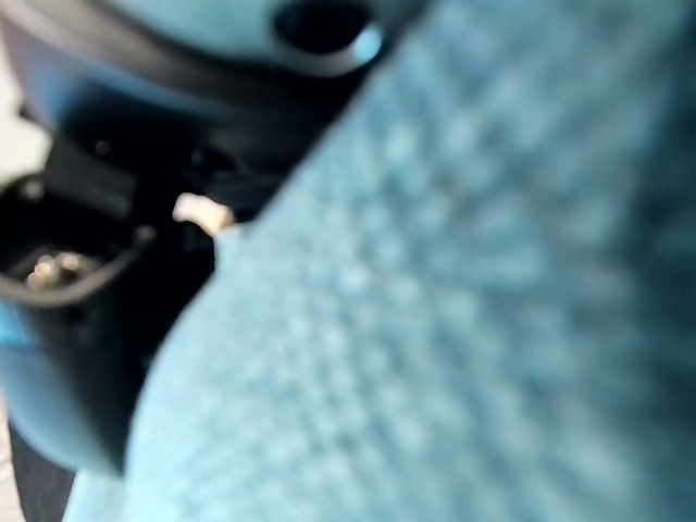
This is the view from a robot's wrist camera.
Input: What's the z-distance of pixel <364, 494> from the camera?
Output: 1.8 inches
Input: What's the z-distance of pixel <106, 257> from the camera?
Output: 2.4 inches
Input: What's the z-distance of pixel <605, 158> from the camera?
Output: 1.5 inches
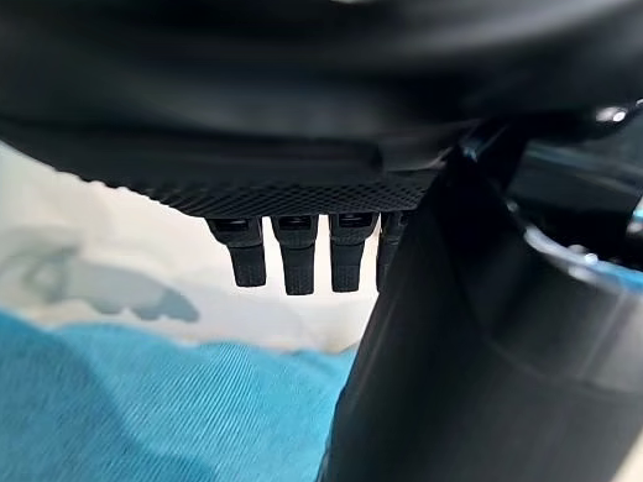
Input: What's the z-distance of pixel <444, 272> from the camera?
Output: 2.5 inches
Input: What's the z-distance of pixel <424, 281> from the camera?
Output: 2.7 inches
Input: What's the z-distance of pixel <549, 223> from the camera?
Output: 2.5 inches
